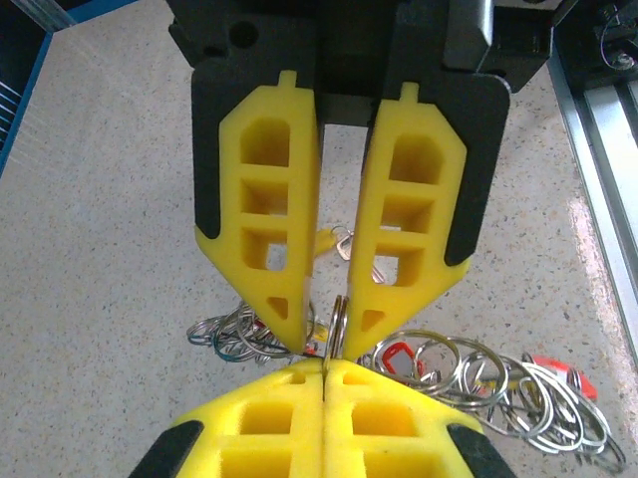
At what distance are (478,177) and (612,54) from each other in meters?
0.333

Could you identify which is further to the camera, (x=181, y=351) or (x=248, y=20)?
(x=181, y=351)

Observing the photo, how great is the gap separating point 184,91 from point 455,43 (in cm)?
48.0

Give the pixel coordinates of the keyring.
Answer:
(339,324)

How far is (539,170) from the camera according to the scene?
0.303 m

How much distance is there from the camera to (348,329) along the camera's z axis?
90mm

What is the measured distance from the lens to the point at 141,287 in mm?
394

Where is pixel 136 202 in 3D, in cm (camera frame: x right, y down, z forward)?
(-20.9, -4.1, 44.2)

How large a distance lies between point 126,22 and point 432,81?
68.6 cm

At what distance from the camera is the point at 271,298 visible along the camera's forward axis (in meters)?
0.091

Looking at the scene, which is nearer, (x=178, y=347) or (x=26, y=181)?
(x=178, y=347)

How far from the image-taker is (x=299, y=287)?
88 mm

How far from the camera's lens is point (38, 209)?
1.640 ft

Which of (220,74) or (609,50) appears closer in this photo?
(220,74)

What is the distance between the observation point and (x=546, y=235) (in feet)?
0.931

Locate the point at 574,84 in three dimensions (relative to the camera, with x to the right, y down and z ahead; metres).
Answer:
(0.210, -0.127, 0.315)

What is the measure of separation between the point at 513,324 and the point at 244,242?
0.245 metres

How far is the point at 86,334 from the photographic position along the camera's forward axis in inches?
15.61
